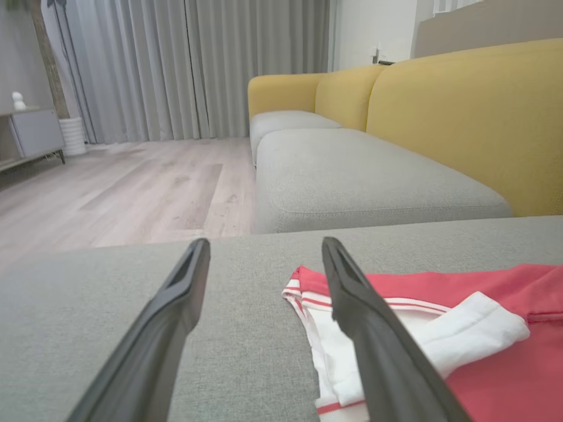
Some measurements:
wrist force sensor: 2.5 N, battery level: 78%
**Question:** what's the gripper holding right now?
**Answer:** it doesn't look like it's holding anything, since its jaws are open.

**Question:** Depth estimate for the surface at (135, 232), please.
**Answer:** 1.218 metres

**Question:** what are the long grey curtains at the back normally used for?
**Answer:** they're used to cover a window for privacy and to block out light.

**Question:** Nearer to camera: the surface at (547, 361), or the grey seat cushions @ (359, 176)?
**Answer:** the surface at (547, 361)

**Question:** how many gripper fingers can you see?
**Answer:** there are two gripper fingers in view.

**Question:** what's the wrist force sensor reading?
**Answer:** 2.5 N

